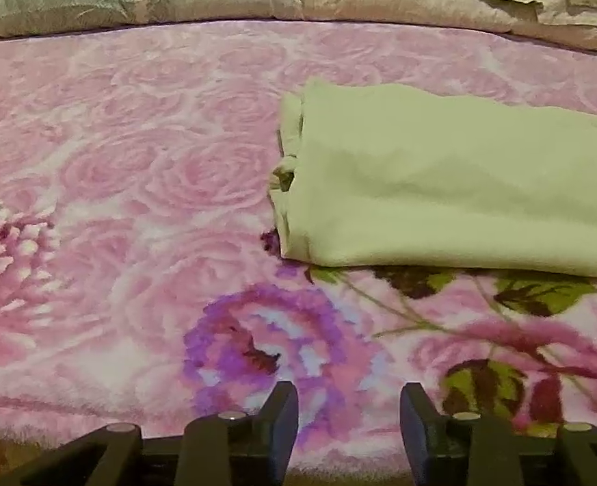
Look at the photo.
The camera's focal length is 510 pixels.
- Distance of the pale green folded garment at [488, 185] from camera < 0.7 m?
- Yes.
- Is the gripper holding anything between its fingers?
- No, there is nothing between its fingers.
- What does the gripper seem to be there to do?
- It seems to be there to fold or handle a piece of cloth.
- Guess how far point [129, 171] is from the lens.
- 0.446 m.
- Estimate the camera's range to the pink floral blanket at [85, 189].
- 0.423 m.
- From the camera, how far is point [552, 66]?
- 0.677 m.
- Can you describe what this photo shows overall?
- A piece of pale yellowish-green cloth lies folded on a fuzzy pink blanket printed with roses and other flowers. Two dark gripper fingers reach in from the bottom edge, and some light-coloured fabric runs along the top.
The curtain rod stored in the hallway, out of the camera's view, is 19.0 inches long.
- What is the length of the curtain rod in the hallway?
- 19.0 inches
